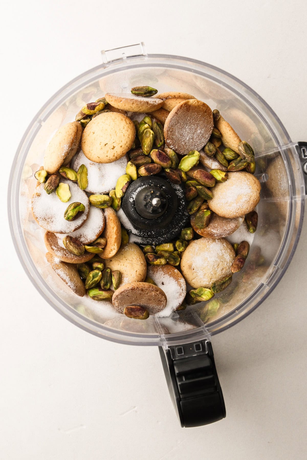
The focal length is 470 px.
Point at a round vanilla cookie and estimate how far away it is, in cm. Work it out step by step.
Position in the image: (133, 102)
Opposite edges: (105, 98), (161, 105)
Apparent size = √((161 - 105)² + (105 - 98)²) = 56 px
Real size ≈ 3.8 cm
Distance = focal length · real size / apparent size = 470 · 3.8 / 56 = 31.9 cm
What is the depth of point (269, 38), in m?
0.382
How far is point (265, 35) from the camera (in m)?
0.382
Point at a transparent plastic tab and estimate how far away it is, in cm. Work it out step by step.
Position in the image: (123, 52)
Opposite edges: (102, 57), (144, 48)
Apparent size = √((144 - 102)² + (57 - 48)²) = 43 px
Real size ≈ 3.2 cm
Distance = focal length · real size / apparent size = 470 · 3.2 / 43 = 35.0 cm
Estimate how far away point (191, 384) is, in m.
0.306
